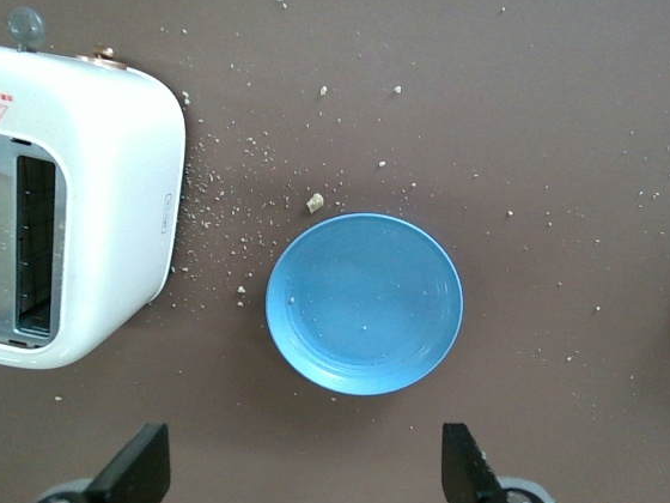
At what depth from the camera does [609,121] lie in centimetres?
43.0

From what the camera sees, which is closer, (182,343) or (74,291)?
(74,291)

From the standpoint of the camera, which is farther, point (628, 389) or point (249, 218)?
point (628, 389)

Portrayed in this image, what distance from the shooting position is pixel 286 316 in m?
0.484

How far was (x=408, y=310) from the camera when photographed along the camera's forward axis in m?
0.481

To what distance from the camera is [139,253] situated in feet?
1.248

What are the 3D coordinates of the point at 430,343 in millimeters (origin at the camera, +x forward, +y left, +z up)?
(482, -99, -96)

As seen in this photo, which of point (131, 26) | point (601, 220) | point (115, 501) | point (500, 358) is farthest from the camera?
point (500, 358)

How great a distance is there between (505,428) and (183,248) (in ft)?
1.351

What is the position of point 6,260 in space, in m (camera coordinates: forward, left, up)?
(0.316, 0.225, -0.006)

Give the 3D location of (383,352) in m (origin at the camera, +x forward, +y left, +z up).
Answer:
(0.496, -0.052, -0.109)

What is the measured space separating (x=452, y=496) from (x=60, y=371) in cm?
52.3

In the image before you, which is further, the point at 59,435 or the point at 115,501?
the point at 59,435

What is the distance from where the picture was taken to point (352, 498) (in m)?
0.563

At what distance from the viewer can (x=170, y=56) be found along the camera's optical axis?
422 millimetres

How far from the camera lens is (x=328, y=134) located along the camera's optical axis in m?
0.439

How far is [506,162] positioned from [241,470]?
0.460 m

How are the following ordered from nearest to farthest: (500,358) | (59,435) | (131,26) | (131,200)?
(131,200) → (131,26) → (500,358) → (59,435)

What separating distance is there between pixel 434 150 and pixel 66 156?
1.003 ft

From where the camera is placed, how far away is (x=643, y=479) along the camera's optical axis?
0.545 metres

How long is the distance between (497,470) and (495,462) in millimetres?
11

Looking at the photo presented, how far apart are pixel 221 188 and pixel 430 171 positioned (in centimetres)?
20.3

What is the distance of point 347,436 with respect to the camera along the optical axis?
1.760ft
